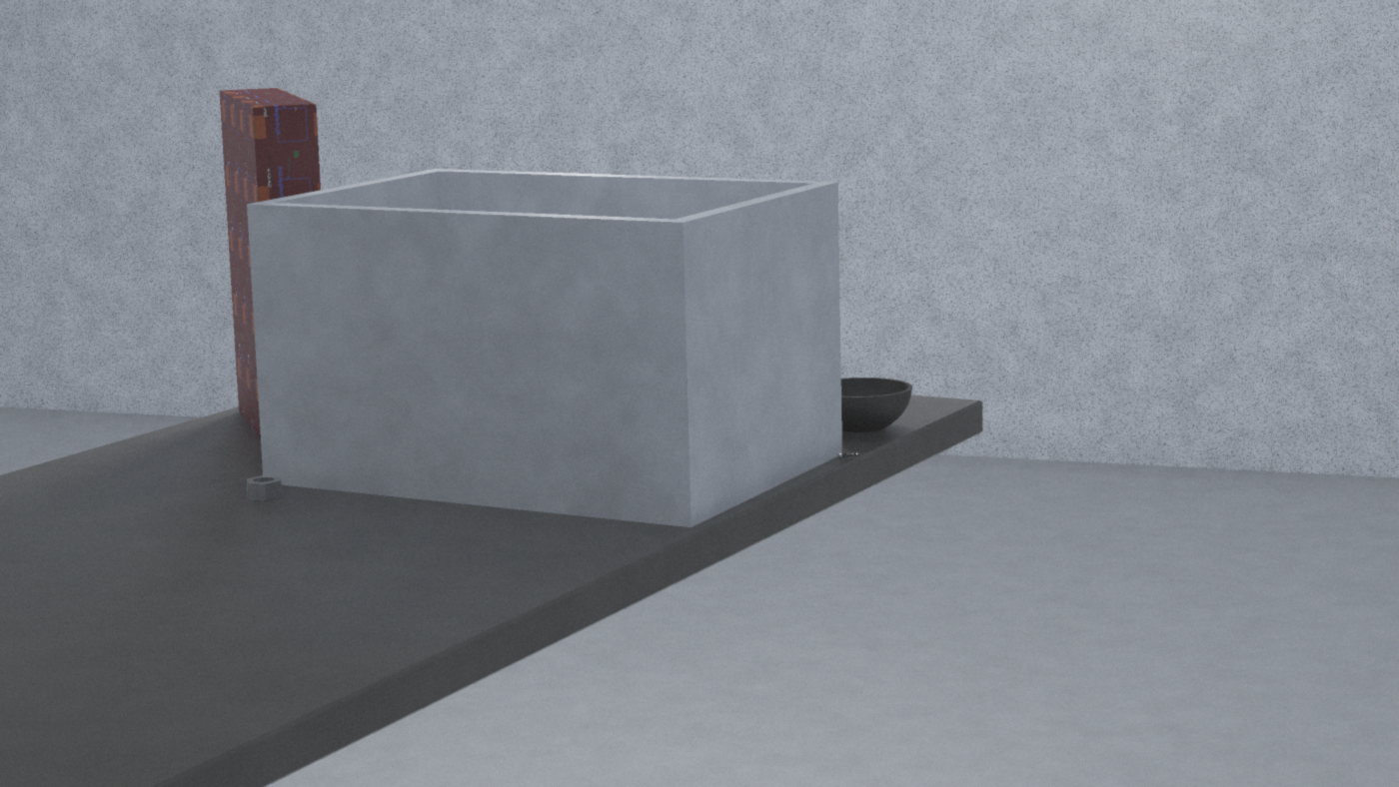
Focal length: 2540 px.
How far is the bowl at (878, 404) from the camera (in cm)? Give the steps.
True size ≈ 5.7 cm
Endpoints: (841, 404), (907, 404)
Size in pixels = 907 − 841 = 66 px
Distance = focal length × true size ÷ size in pixels = 2540 × 5.7 ÷ 66 = 219.4 cm
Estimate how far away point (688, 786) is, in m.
3.355
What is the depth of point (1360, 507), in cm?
475.2
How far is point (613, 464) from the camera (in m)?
1.844
